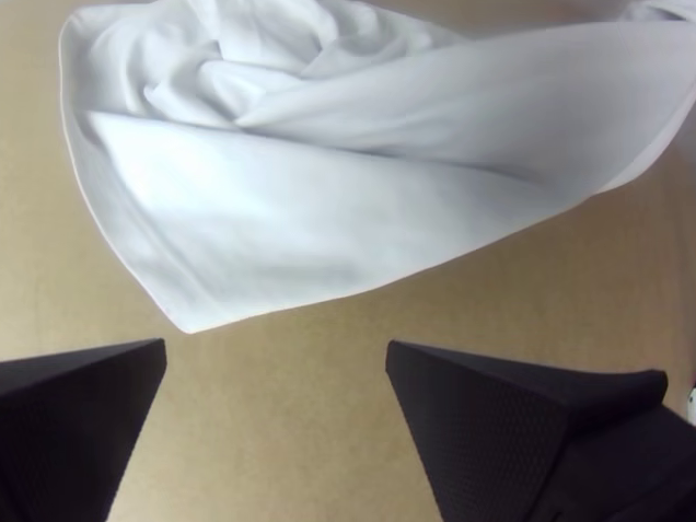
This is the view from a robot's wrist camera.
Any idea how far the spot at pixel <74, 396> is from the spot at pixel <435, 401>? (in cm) 8.0 centimeters.
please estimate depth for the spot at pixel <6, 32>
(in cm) 19.6 centimeters.
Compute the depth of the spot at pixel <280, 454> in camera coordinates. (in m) 0.184 meters.
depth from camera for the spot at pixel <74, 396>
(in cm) 5.3 centimeters.
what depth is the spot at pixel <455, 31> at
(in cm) 33.8 centimeters.
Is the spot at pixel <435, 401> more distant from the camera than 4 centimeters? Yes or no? Yes.
